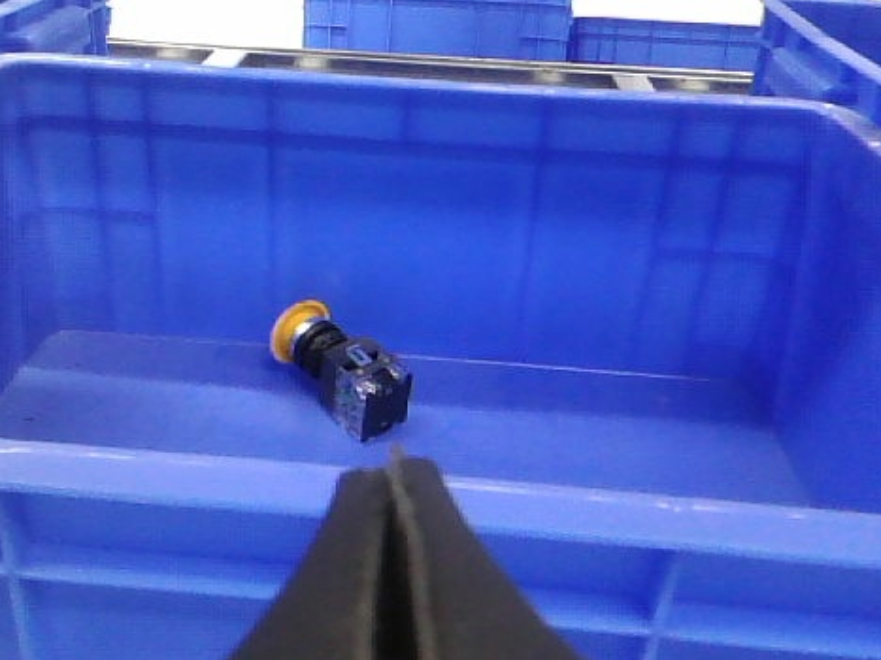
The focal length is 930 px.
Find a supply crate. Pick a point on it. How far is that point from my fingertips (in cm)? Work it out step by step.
Where the fingertips would meet: at (395, 535), depth ≈ 11.7 cm
Supply crate: at (442, 17), depth ≈ 147.8 cm
Ahead = object depth - fingertip depth = 147.8 - 11.7 = 136.1 cm
Right of the fingertips ≈ 10.9 cm
Down from the fingertips ≈ -44.9 cm
Distance = √(ahead² + right² + down²) = √(136.1² + 10.9² + (-44.9)²) = 143.7 cm
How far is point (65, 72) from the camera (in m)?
0.471
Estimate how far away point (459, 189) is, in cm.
48.1
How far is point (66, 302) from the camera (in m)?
0.530
